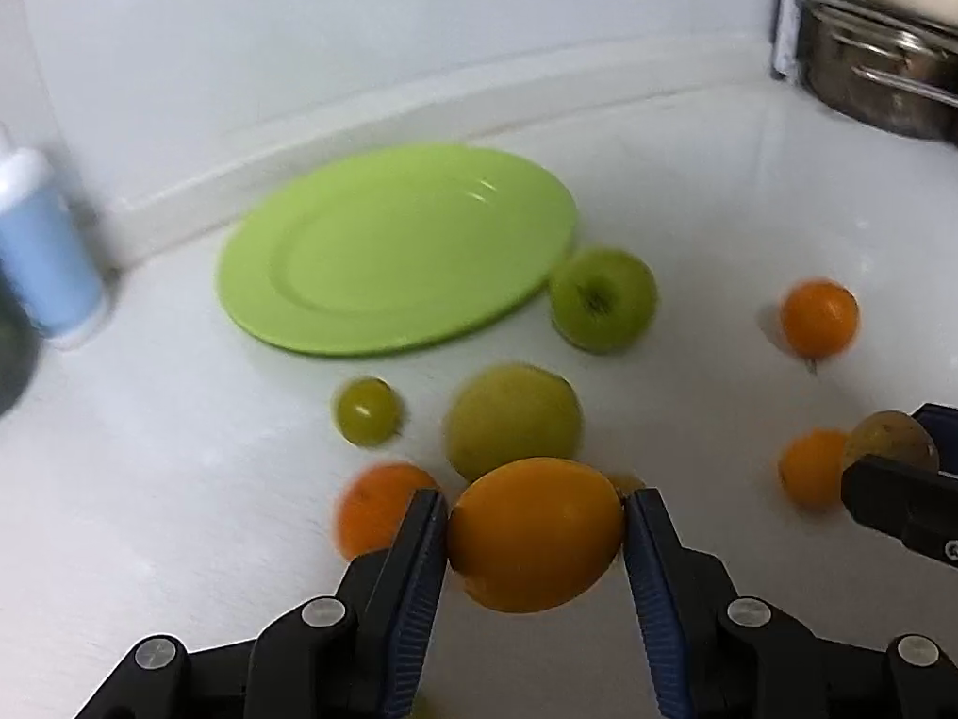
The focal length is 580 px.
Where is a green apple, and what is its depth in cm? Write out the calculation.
Pixel: (602, 300)
Opposite edges: (549, 300), (657, 300)
Size in the image = 657 − 549 = 108 px
Physical size ≈ 4.8 cm
Depth = focal length × physical size / size in the image = 580 × 4.8 / 108 = 25.8 cm
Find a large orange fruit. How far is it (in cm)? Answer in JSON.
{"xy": [536, 536], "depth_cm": 10.6}
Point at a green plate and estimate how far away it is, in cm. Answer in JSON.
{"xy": [395, 244], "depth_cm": 33.9}
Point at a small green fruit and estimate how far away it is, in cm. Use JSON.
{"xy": [367, 411], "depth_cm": 22.6}
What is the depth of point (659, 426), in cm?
24.2
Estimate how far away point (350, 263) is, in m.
0.328
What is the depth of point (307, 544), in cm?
20.5
